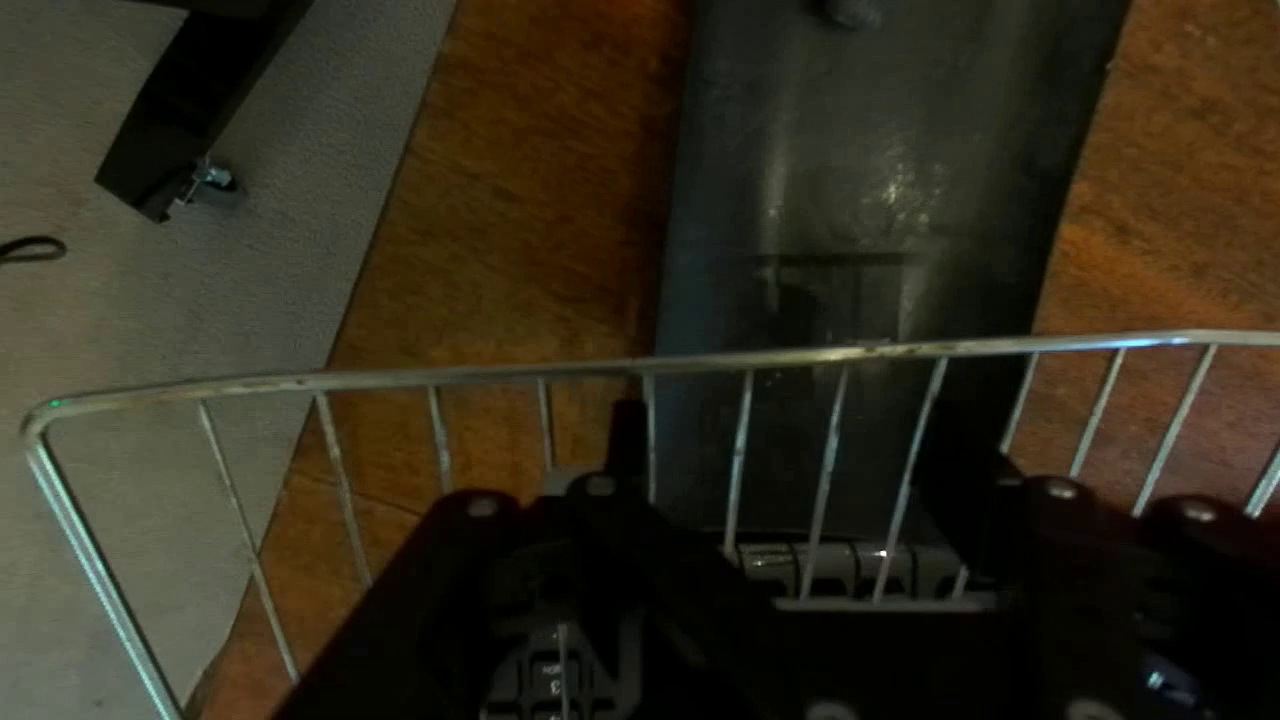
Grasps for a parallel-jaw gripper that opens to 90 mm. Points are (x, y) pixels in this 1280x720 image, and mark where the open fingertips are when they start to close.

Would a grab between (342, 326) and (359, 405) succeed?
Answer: Yes

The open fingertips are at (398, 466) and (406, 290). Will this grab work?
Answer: Yes

